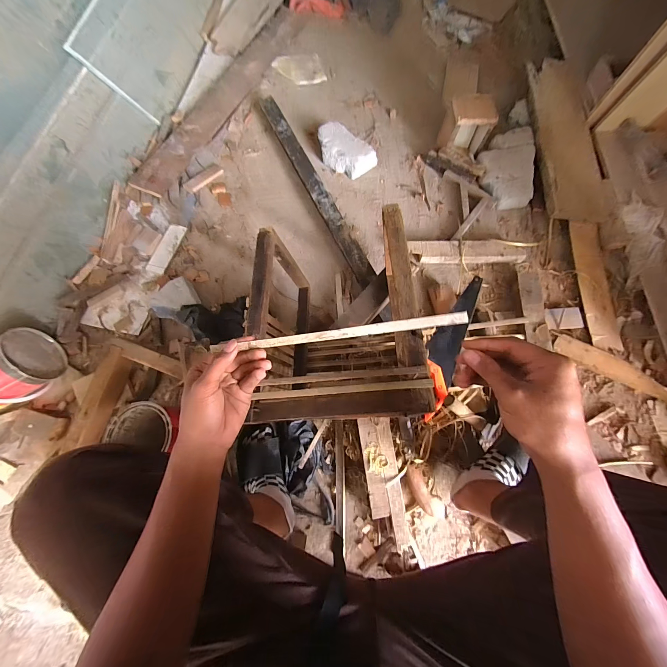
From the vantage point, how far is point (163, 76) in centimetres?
106.1

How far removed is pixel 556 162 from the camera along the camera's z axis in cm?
91.8

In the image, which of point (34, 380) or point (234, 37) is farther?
point (234, 37)

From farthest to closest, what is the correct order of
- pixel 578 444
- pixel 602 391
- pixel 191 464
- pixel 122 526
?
pixel 602 391, pixel 122 526, pixel 191 464, pixel 578 444

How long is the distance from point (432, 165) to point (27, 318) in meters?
1.33

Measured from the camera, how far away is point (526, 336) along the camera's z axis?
0.79 meters

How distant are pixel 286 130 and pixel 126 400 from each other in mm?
1002

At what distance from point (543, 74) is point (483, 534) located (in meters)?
1.51

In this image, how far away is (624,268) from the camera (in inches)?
34.15

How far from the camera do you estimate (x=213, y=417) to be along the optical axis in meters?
0.31

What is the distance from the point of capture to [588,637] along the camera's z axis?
24.0cm

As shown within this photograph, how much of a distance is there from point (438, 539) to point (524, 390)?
62.0 centimetres

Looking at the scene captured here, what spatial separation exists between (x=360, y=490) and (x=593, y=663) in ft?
1.71

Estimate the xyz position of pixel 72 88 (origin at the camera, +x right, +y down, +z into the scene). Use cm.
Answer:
(-79.7, -74.8, 87.5)

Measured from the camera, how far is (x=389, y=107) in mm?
1093

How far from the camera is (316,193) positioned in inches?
36.52

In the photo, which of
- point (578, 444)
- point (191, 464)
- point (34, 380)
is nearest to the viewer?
point (578, 444)

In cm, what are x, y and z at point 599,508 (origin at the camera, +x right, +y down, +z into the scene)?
(21.8, 14.4, 23.5)

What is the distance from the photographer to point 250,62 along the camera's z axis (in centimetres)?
114.0

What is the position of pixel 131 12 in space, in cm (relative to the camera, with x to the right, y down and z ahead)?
(-70.1, -111.4, 99.3)

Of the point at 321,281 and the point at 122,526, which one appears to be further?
the point at 321,281

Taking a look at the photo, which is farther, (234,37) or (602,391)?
(234,37)

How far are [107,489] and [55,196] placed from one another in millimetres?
951
